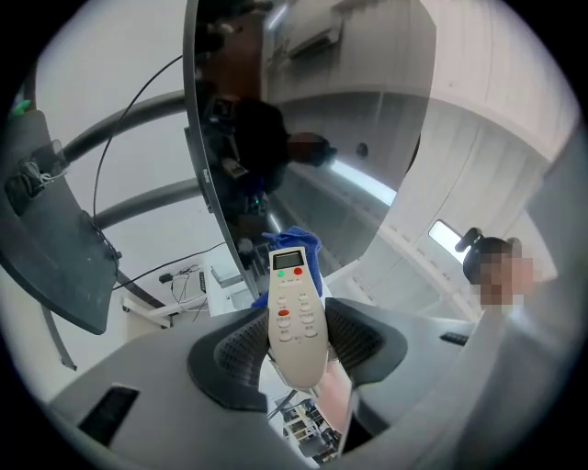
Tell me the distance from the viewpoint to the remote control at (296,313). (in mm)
The remote control at (296,313) sits about 101 millimeters away.

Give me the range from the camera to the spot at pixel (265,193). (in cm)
I'd say 23.5 centimeters.

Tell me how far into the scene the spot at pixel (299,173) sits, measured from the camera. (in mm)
Around 246 millimeters.

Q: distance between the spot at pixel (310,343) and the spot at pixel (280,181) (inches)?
Close to 9.2 inches.

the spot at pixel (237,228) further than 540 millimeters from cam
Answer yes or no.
no

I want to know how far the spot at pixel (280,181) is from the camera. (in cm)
The depth is 23.6 centimeters.

